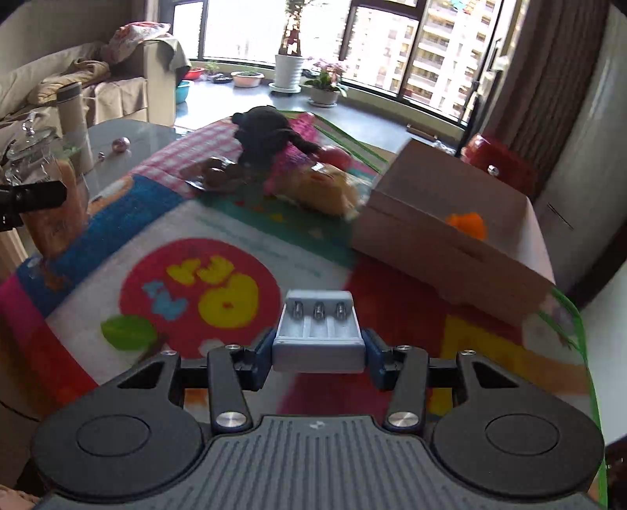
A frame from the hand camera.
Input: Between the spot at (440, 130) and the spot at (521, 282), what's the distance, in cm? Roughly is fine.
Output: 271
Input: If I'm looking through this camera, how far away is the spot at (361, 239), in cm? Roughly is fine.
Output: 27
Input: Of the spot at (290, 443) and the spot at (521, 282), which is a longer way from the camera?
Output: spot at (521, 282)
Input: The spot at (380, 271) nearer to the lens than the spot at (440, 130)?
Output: Yes
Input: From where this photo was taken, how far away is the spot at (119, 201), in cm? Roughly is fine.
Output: 27
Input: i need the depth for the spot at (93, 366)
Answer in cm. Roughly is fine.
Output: 15
